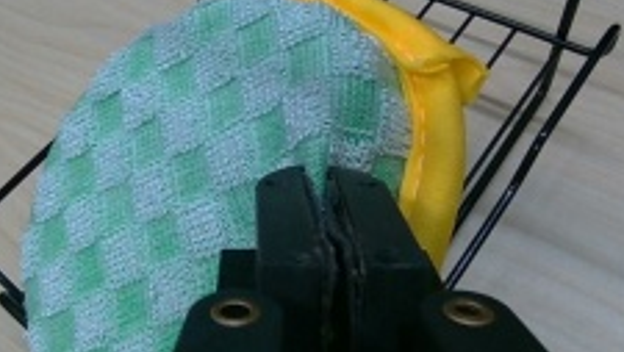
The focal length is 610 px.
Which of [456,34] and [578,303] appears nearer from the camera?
[578,303]

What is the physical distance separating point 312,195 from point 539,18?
22.0 centimetres

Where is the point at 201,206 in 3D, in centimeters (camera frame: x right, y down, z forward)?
(-2.5, 0.7, 13.1)

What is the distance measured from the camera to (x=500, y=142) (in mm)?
250

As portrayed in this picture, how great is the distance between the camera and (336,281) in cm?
8.5

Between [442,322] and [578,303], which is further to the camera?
[578,303]

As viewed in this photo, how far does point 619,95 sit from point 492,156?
5.9cm

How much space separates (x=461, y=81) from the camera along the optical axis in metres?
0.151

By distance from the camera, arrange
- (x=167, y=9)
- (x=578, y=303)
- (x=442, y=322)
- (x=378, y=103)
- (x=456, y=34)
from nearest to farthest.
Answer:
1. (x=442, y=322)
2. (x=378, y=103)
3. (x=578, y=303)
4. (x=456, y=34)
5. (x=167, y=9)

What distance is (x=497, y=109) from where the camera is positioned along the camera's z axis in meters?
0.258

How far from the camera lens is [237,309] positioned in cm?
7.3

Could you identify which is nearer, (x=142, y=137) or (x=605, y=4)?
(x=142, y=137)

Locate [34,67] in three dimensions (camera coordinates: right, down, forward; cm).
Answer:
(-15.1, -5.9, 31.7)

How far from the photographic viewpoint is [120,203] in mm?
152

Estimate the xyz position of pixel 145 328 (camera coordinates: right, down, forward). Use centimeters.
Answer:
(-3.7, 3.3, 12.9)

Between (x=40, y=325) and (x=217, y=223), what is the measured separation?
0.225ft

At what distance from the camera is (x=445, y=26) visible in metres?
0.286

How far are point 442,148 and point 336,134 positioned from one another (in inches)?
1.03

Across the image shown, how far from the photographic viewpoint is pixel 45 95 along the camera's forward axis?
0.998 feet

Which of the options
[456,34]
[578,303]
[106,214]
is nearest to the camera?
[106,214]

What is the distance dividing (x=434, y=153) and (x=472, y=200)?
0.110 m

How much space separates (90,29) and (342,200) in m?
0.277

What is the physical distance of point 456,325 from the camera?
0.229 feet
